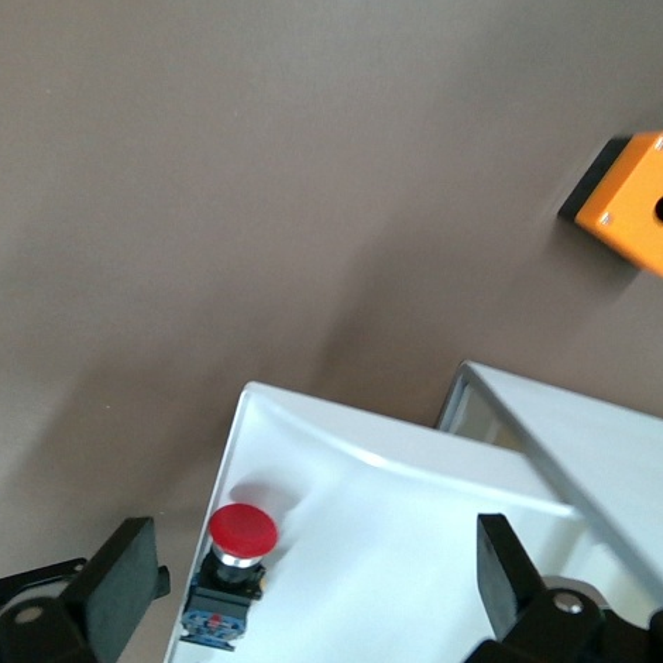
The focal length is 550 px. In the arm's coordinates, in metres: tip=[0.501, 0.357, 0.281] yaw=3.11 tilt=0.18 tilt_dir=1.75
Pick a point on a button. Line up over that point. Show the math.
Button: at (232, 567)
Going straight down, the gripper lands at: (320, 298)
Error right in the picture ≈ -0.049 m
Error up in the picture ≈ -0.102 m
Picture right, in the arm's axes = (cos(yaw), sin(yaw)) = (cos(3.11), sin(3.11)) = (-1.000, 0.032)
Picture up, in the arm's axes = (-sin(yaw), cos(yaw)) = (-0.032, -1.000)
Move = error right · picture right + error up · picture up = -0.049 · (-1.000, 0.032) + (-0.102) · (-0.032, -1.000) = (0.052, 0.100) m
Target = tip + move = (0.501, 0.357) + (0.052, 0.100) = (0.553, 0.457) m
Length of the move = √(0.052² + 0.100²) = 0.113 m
Lined up before moving (within 0.02 m)? 0.113 ≥ 0.02, so no
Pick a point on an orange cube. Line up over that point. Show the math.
Orange cube: at (659, 203)
Going straight down, the gripper lands at: (320, 298)
Error right in the picture ≈ 0.239 m
Error up in the picture ≈ 0.075 m
Picture right, in the arm's axes = (cos(yaw), sin(yaw)) = (cos(3.11), sin(3.11)) = (-1.000, 0.032)
Picture up, in the arm's axes = (-sin(yaw), cos(yaw)) = (-0.032, -1.000)
Move = error right · picture right + error up · picture up = 0.239 · (-1.000, 0.032) + 0.075 · (-0.032, -1.000) = (-0.241, -0.067) m
Target = tip + move = (0.501, 0.357) + (-0.241, -0.067) = (0.260, 0.290) m
Length of the move = √((-0.241)² + (-0.067)²) = 0.250 m
Lined up before moving (within 0.02 m)? 0.250 ≥ 0.02, so no
